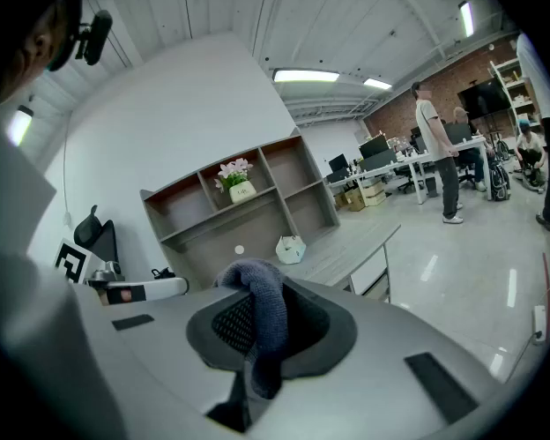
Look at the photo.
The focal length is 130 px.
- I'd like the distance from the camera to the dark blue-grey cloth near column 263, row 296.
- ~8.1 cm.
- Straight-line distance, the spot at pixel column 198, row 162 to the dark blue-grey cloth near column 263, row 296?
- ~79.2 cm.
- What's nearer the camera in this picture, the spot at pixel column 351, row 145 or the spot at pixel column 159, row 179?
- The spot at pixel column 159, row 179.
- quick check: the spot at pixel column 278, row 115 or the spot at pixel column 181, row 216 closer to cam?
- The spot at pixel column 181, row 216.
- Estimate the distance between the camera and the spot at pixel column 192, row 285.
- ~60.3 cm.
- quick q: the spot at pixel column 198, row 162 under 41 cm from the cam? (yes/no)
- No.
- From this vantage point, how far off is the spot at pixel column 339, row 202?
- ~360.9 cm.
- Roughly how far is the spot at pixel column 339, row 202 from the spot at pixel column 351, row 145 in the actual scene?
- ~206.8 cm.
